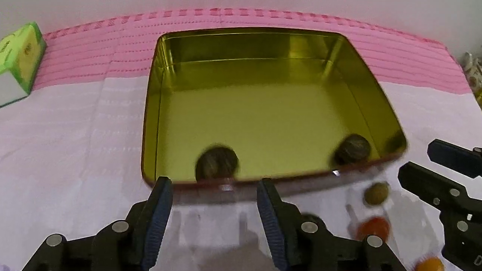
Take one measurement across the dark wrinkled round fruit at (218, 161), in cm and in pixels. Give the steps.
True size ≈ 3.4 cm
Edge pixels: (196, 164), (238, 160)
Size in pixels = √((238 − 196)² + (164 − 160)²) = 42 px
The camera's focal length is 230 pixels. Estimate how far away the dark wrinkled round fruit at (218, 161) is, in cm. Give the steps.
Depth = focal length × true size ÷ size in pixels = 230 × 3.4 ÷ 42 = 18.6 cm
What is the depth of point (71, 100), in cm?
25.3
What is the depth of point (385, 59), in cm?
30.1
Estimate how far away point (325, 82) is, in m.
0.267
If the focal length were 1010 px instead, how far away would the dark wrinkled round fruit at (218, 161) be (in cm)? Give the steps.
Depth = focal length × true size ÷ size in pixels = 1010 × 3.4 ÷ 42 = 81.8 cm
